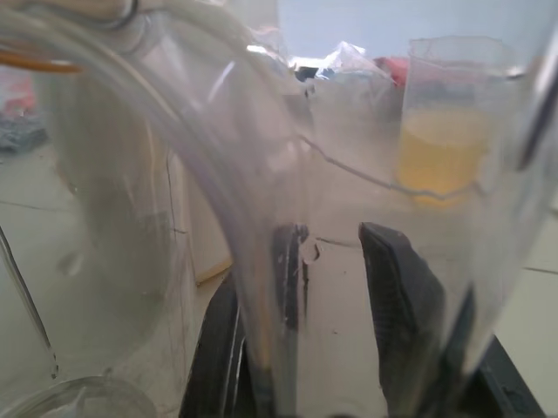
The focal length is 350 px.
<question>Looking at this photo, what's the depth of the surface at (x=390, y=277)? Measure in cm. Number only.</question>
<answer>7.2</answer>
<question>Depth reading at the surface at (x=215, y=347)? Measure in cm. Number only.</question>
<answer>6.1</answer>
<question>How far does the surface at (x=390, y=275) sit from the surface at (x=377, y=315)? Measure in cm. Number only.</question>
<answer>1.1</answer>
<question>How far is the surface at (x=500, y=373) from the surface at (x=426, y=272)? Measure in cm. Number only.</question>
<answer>2.3</answer>
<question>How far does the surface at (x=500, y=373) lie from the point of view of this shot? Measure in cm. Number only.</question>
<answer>6.0</answer>
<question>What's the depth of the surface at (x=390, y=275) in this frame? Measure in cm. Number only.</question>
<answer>7.2</answer>
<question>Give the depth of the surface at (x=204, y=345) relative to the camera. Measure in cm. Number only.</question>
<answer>6.1</answer>
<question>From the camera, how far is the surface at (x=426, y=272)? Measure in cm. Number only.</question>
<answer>7.6</answer>
